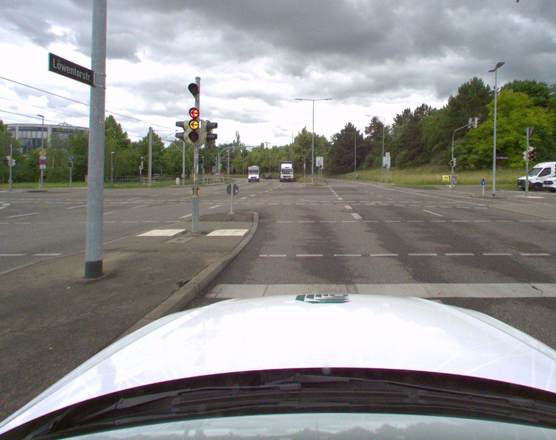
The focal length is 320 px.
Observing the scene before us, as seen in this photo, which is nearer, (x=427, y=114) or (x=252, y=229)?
(x=252, y=229)

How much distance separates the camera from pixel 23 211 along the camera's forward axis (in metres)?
15.9

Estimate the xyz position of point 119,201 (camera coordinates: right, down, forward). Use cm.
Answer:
(-935, -124, 2074)

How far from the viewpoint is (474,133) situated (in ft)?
146

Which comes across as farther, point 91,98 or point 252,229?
point 252,229

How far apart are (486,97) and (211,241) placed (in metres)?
54.8

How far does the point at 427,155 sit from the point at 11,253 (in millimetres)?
67342

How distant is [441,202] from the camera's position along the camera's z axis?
15753 millimetres

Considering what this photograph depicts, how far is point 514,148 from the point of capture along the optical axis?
40869mm

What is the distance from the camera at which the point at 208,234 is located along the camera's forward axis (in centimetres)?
821

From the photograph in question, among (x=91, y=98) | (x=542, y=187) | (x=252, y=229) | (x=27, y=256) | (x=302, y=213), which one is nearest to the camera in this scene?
(x=91, y=98)

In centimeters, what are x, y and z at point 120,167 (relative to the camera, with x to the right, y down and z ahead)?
(-2500, -864, 5497)

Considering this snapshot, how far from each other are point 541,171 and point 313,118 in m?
25.9

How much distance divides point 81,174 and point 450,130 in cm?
6430

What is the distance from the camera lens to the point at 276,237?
768 centimetres

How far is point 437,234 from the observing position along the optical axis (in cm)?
757

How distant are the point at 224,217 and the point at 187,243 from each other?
3726 millimetres

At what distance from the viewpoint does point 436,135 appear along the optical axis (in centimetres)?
5557

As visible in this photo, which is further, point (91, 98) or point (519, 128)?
point (519, 128)

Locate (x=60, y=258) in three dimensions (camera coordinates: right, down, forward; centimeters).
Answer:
(-356, 58, 601)

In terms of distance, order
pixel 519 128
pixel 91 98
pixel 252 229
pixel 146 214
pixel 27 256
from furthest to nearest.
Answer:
pixel 519 128 > pixel 146 214 > pixel 252 229 > pixel 27 256 > pixel 91 98

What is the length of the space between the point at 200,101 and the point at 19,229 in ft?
21.8

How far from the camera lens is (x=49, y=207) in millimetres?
17247
